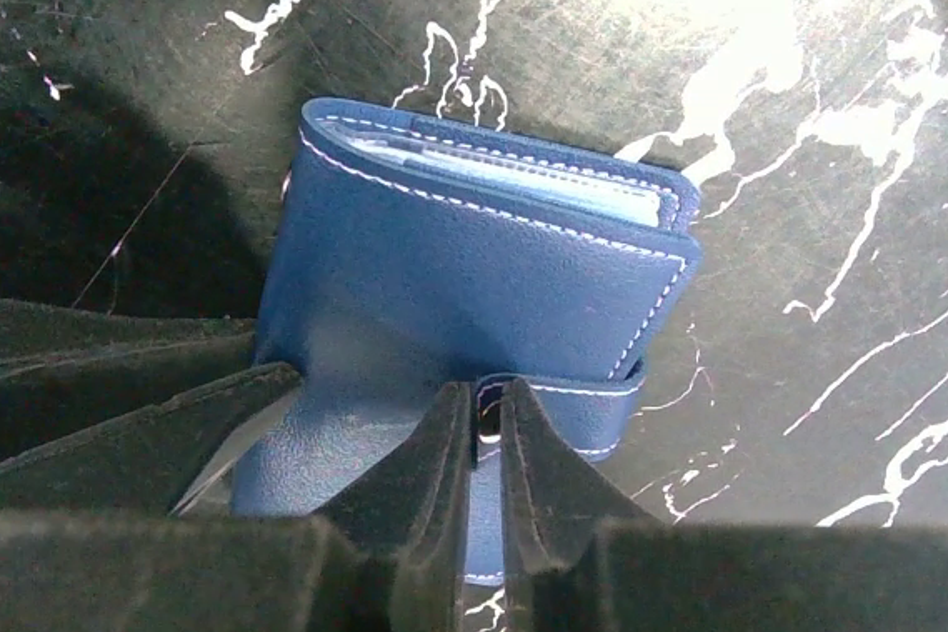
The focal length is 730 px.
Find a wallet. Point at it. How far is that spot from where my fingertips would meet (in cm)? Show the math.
Where the fingertips would meet: pixel (483, 394), depth ≈ 14.9 cm
Wallet: pixel (483, 259), depth ≈ 12.9 cm
Forward = object depth - fingertip depth = 12.9 - 14.9 = -2.0 cm
Right of the fingertips ≈ 0.0 cm
Down from the fingertips ≈ -2.6 cm
Total distance = √(forward² + right² + down²) = √((-2.0)² + 0.0² + (-2.6)²) = 3.3 cm
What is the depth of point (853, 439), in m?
0.20
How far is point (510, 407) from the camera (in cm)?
12.8
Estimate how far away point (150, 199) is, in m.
0.13
